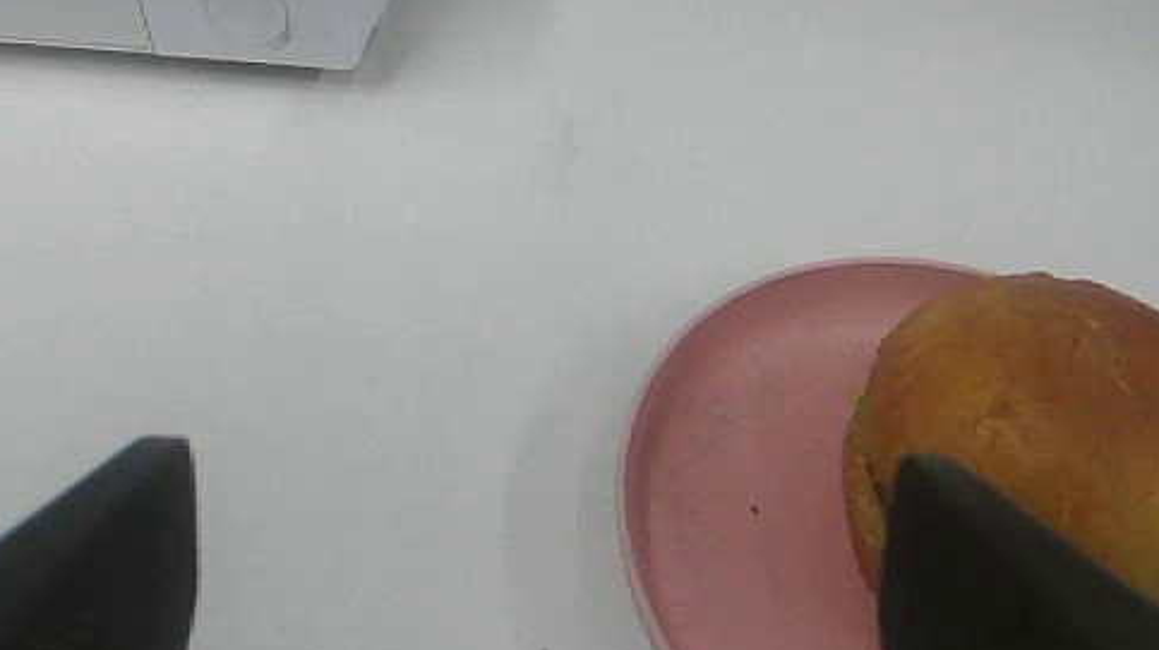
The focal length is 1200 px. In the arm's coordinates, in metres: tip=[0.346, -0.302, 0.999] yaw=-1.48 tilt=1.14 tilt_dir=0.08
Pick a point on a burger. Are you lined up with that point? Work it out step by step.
Burger: pixel (1059, 432)
Spot straight below the gripper: below the image
Gap right in the image ≈ 0.131 m
Gap up in the image ≈ 0.108 m
Image right, in the arm's axes = (cos(yaw), sin(yaw)) = (cos(-1.48), sin(-1.48)) = (0.091, -0.996)
Image up, in the arm's axes = (-sin(yaw), cos(yaw)) = (0.996, 0.091)
Move = gap right × image right + gap up × image up = 0.131 × (0.091, -0.996) + 0.108 × (0.996, 0.091) = (0.119, -0.121) m
Target = tip + move = (0.346, -0.302) + (0.119, -0.121) = (0.465, -0.423) m
Distance to move = √(0.119² + (-0.121)²) = 0.170 m
Lined up (within 0.02 m)? 0.170 ≥ 0.02, so no
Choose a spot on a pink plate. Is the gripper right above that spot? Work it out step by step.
Pink plate: pixel (747, 526)
Spot straight below the gripper: below the image
Gap right in the image ≈ 0.072 m
Gap up in the image ≈ 0.138 m
Image right, in the arm's axes = (cos(yaw), sin(yaw)) = (cos(-1.48), sin(-1.48)) = (0.091, -0.996)
Image up, in the arm's axes = (-sin(yaw), cos(yaw)) = (0.996, 0.091)
Move = gap right × image right + gap up × image up = 0.072 × (0.091, -0.996) + 0.138 × (0.996, 0.091) = (0.144, -0.059) m
Target = tip + move = (0.346, -0.302) + (0.144, -0.059) = (0.490, -0.361) m
Distance to move = √(0.144² + (-0.059)²) = 0.156 m
Lined up (within 0.02 m)? 0.156 ≥ 0.02, so no
